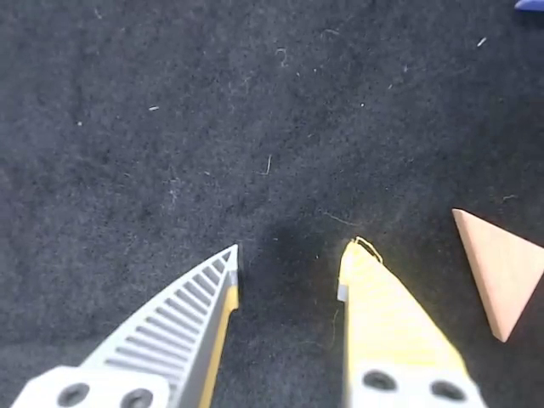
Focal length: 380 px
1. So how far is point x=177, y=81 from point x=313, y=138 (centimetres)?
I'd say 5.4 centimeters.
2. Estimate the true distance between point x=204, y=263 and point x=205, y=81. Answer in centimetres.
Around 6.7 centimeters.
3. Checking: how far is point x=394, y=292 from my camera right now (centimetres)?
Close to 10.4 centimeters.
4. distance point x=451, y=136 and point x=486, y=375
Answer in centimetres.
Roughly 8.9 centimeters in a straight line.
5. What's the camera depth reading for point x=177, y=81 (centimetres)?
14.1 centimeters.
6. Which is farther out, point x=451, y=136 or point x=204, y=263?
That's point x=451, y=136.
